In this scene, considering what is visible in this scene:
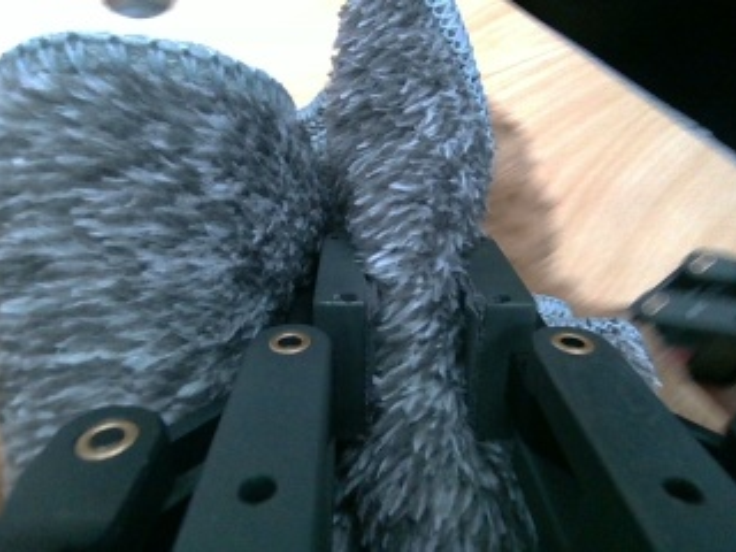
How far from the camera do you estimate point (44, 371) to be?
8.2 cm

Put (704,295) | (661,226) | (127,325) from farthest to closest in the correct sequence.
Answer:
(661,226), (704,295), (127,325)

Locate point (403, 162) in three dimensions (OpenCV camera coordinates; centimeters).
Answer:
(0.7, -2.2, 9.8)

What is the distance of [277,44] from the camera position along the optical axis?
1.111 feet

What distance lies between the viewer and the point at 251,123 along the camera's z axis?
9.5 cm

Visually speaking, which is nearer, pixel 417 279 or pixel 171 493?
pixel 171 493

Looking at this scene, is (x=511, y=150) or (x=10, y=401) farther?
(x=511, y=150)

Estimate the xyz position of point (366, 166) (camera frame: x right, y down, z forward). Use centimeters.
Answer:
(0.0, -2.2, 10.0)

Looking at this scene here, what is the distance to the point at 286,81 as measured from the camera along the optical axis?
0.321 m

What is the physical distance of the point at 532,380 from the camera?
0.074m

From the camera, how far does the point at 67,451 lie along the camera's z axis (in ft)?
0.192

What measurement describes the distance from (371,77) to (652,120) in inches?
13.29

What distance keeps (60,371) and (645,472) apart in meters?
0.085

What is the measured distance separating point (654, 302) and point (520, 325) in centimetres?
10.6

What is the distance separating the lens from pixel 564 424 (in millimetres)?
64

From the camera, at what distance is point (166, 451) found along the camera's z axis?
0.206ft

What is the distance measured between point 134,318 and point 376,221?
46mm
